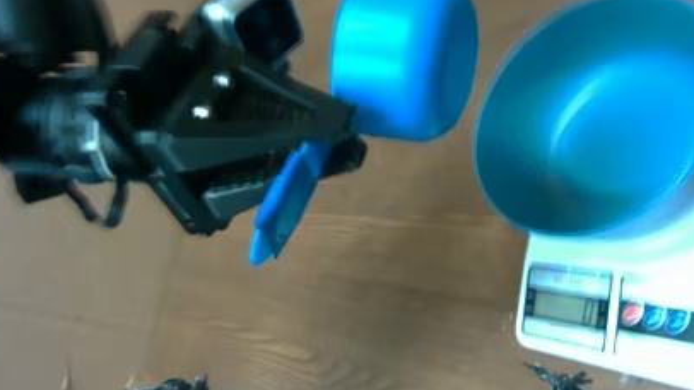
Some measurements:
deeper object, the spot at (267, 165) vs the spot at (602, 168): the spot at (602, 168)
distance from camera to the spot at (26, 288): 84.7 cm
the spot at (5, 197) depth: 84.2 cm
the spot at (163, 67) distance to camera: 25.6 cm
